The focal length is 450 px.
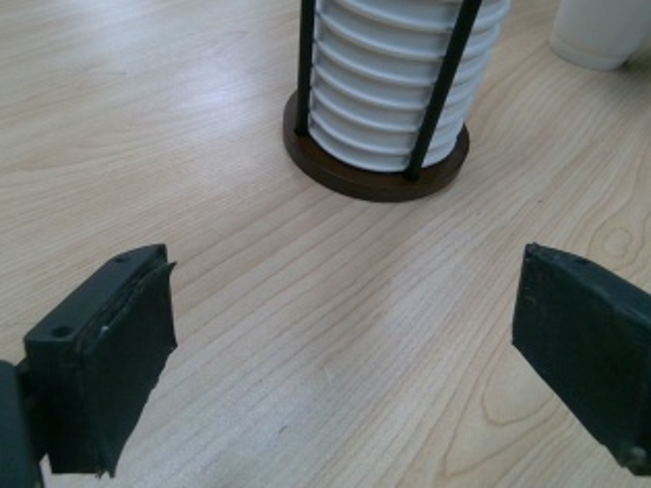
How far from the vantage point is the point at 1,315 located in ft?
0.56

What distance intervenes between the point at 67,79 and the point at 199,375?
218 mm

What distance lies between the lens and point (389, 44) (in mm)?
183

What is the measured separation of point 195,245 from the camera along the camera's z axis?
20.5 cm

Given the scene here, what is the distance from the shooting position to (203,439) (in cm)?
15.4

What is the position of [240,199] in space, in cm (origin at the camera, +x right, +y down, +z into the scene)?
(-4.3, -2.3, 22.6)

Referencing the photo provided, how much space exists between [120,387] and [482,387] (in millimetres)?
147

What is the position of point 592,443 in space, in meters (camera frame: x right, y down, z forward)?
(0.098, 0.074, 0.172)

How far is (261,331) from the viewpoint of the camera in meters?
0.18

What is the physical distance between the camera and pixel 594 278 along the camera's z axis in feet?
0.27

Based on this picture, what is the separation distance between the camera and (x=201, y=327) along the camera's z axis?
0.18m

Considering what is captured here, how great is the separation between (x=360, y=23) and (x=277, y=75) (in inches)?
5.02

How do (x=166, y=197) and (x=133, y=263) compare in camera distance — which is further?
(x=166, y=197)

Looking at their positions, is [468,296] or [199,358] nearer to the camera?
[199,358]

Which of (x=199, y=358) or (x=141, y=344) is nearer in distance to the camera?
(x=141, y=344)

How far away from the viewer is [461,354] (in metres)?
0.19

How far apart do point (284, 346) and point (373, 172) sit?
103 millimetres
